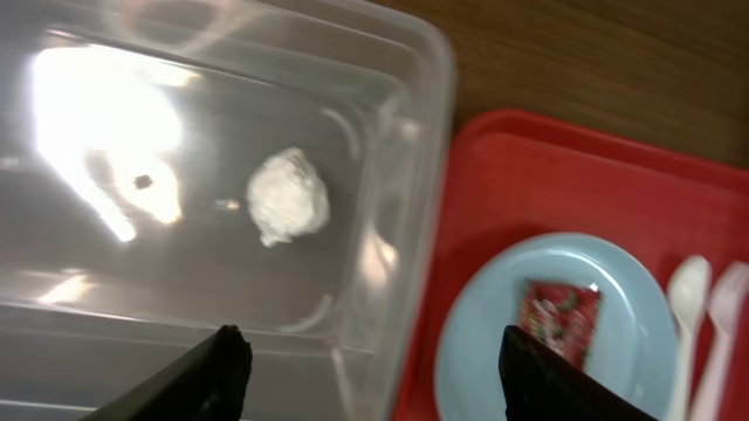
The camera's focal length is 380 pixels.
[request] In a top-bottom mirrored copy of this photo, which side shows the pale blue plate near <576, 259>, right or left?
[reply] right
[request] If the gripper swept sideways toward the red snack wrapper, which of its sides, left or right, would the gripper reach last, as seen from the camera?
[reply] right
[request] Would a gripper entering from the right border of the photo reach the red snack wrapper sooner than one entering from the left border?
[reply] yes
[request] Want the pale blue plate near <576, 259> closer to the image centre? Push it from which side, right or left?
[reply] right
